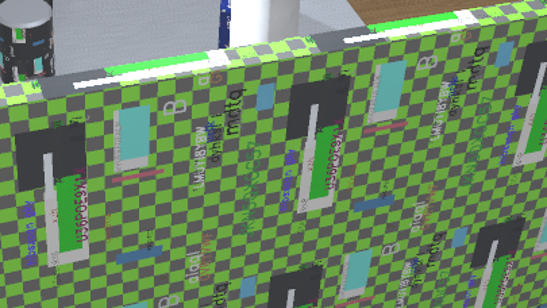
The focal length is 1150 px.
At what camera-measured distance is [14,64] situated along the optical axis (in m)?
1.51

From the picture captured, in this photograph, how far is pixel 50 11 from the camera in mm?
1506

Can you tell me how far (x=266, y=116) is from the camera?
2.416 ft

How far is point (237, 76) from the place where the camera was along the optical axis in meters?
0.70

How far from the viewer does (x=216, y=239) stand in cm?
79.3

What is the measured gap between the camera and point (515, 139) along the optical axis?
84.4 centimetres
